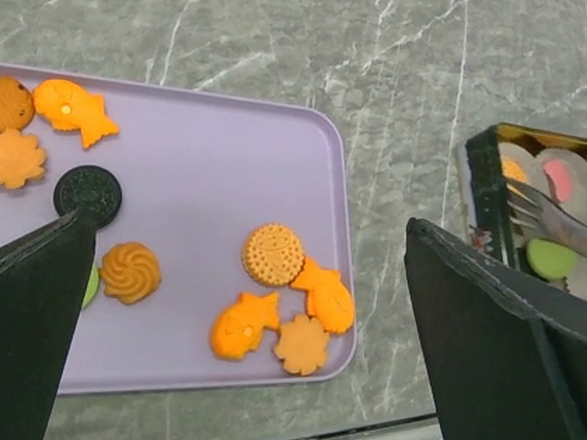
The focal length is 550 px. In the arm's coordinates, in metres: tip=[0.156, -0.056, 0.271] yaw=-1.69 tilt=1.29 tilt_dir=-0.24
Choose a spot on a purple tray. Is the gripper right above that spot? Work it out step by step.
Purple tray: pixel (208, 166)
Going straight down, the gripper lands at: (110, 316)
Offset right in the image ≈ 0.060 m
Offset up in the image ≈ 0.119 m
Image right, in the arm's axes = (cos(yaw), sin(yaw)) = (cos(-1.69), sin(-1.69)) = (-0.119, -0.993)
Image up, in the arm's axes = (-sin(yaw), cos(yaw)) = (0.993, -0.119)
Move = offset right · image right + offset up · image up = 0.060 · (-0.119, -0.993) + 0.119 · (0.993, -0.119) = (0.111, -0.074) m
Target = tip + move = (0.156, -0.056) + (0.111, -0.074) = (0.267, -0.130) m
Distance to move = √(0.111² + (-0.074)²) = 0.133 m
Lined up (within 0.02 m)? 0.133 ≥ 0.02, so no
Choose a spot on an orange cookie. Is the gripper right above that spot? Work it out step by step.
Orange cookie: pixel (2, 105)
Going straight down, the gripper lands at: (110, 316)
Offset right in the image ≈ -0.092 m
Offset up in the image ≈ 0.136 m
Image right, in the arm's axes = (cos(yaw), sin(yaw)) = (cos(-1.69), sin(-1.69)) = (-0.119, -0.993)
Image up, in the arm's axes = (-sin(yaw), cos(yaw)) = (0.993, -0.119)
Move = offset right · image right + offset up · image up = -0.092 · (-0.119, -0.993) + 0.136 · (0.993, -0.119) = (0.146, 0.075) m
Target = tip + move = (0.156, -0.056) + (0.146, 0.075) = (0.302, 0.019) m
Distance to move = √(0.146² + 0.075²) = 0.164 m
Lined up (within 0.02 m)? 0.164 ≥ 0.02, so no
